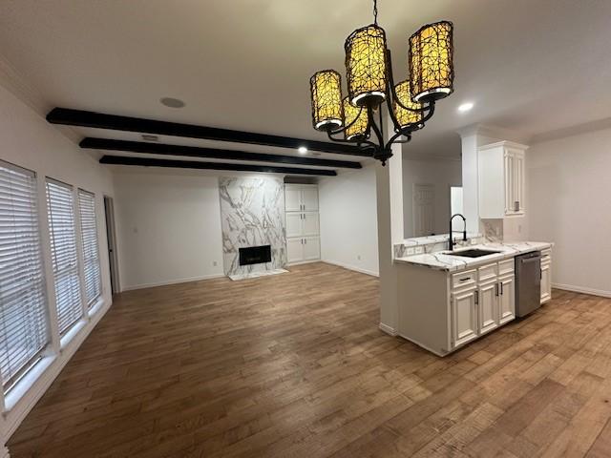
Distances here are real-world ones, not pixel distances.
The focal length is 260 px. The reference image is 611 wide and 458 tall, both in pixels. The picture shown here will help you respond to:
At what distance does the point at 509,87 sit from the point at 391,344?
2.95 meters

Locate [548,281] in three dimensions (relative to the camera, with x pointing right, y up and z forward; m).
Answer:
(3.45, -0.74, 3.65)

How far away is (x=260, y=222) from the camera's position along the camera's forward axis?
22.5 ft

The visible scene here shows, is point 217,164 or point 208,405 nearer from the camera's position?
point 208,405

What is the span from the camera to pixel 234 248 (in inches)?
259

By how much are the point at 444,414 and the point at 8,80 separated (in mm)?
4180

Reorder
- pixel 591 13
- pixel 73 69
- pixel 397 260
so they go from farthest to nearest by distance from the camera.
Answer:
1. pixel 397 260
2. pixel 73 69
3. pixel 591 13

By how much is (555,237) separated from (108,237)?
8.36 m

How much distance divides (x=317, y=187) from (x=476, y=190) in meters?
4.63

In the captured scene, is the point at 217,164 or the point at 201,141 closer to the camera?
the point at 201,141

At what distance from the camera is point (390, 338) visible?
3.02 m

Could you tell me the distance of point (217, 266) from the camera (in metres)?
6.44

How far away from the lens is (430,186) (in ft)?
20.2

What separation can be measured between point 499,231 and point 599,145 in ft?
6.10

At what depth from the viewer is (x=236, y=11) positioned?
1517mm

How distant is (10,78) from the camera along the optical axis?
6.64 ft

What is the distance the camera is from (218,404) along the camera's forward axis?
206 cm

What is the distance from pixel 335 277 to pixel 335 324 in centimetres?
256

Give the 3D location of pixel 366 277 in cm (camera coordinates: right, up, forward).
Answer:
(138, -110, 586)

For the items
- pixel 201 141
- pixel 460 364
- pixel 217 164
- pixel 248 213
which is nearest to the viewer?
pixel 460 364

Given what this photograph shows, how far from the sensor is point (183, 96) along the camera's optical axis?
2562mm

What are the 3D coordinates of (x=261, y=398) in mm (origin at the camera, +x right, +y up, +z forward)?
(-364, -1390, 2109)

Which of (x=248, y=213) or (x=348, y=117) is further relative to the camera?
(x=248, y=213)
